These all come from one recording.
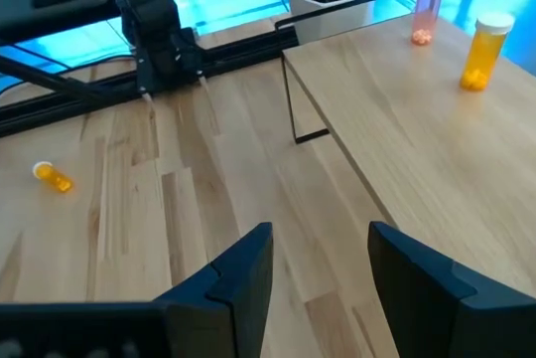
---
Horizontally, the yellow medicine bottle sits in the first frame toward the right.
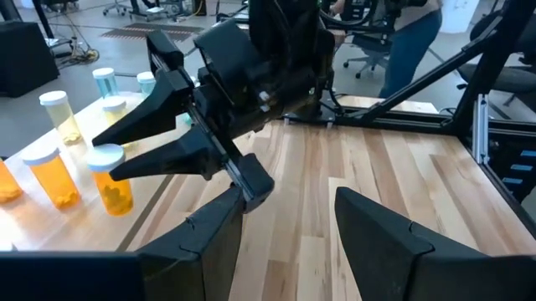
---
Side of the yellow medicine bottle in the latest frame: left.
